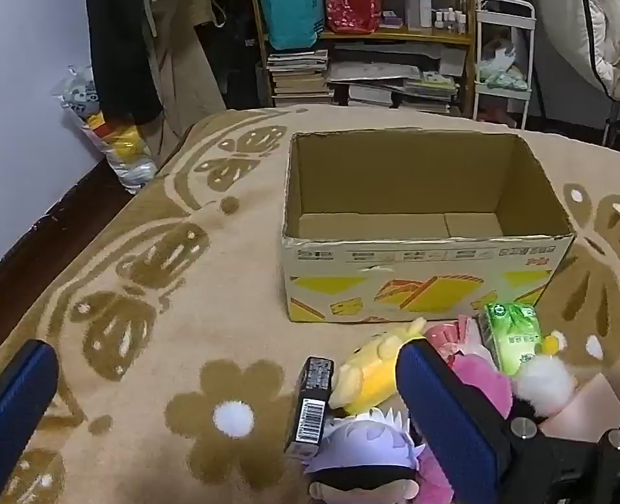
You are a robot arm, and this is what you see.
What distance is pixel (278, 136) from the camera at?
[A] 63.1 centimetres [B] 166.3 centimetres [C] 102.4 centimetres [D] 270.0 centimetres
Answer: A
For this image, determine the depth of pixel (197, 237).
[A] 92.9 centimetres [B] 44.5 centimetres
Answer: B
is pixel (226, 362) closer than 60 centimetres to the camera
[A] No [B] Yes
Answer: B
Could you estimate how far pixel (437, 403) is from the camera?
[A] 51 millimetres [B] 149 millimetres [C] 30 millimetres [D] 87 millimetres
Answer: D
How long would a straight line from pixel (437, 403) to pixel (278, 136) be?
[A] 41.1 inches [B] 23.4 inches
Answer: B
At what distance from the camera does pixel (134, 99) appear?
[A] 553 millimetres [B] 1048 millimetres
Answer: B
